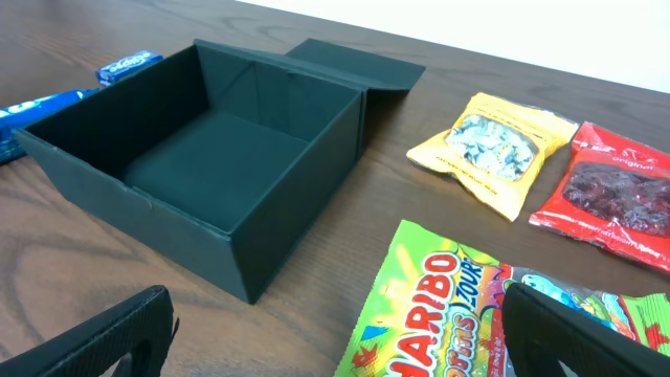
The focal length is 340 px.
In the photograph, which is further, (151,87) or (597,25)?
(597,25)

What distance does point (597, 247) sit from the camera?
11.00 inches

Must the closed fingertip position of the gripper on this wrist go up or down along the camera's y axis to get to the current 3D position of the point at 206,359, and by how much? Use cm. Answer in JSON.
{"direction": "down", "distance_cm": 7.3}

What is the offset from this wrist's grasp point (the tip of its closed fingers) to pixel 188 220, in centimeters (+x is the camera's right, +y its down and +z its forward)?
(-7.8, -1.6, 9.0)

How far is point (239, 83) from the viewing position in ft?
1.146

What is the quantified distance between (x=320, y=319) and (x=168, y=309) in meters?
0.153

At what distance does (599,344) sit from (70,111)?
33.1 centimetres

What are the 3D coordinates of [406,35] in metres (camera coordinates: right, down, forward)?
(0.136, -0.276, 0.616)

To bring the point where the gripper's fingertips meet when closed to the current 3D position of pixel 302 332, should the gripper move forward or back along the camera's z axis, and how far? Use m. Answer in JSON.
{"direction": "forward", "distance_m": 0.130}

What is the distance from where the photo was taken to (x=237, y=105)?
0.373 meters

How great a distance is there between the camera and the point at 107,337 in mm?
69

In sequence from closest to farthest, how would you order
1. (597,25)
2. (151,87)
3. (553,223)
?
(553,223) → (151,87) → (597,25)

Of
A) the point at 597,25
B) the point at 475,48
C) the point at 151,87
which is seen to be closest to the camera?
the point at 151,87

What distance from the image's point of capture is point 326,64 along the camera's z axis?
1.622 ft

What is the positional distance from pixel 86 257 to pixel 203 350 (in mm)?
127

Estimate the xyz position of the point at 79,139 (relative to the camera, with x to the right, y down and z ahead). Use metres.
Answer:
(-0.206, -0.038, 0.274)

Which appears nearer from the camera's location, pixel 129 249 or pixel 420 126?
pixel 129 249

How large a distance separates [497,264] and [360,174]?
14.5cm

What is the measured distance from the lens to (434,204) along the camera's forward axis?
30.9 cm

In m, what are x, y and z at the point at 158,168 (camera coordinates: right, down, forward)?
(-0.168, -0.018, 0.329)

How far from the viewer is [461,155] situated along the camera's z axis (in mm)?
319

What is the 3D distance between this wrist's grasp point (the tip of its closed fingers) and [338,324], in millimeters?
146

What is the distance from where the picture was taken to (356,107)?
282mm

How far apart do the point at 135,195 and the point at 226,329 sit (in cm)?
10.4

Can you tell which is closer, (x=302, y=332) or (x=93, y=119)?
(x=302, y=332)

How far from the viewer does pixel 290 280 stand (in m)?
0.252

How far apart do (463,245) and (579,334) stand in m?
0.204
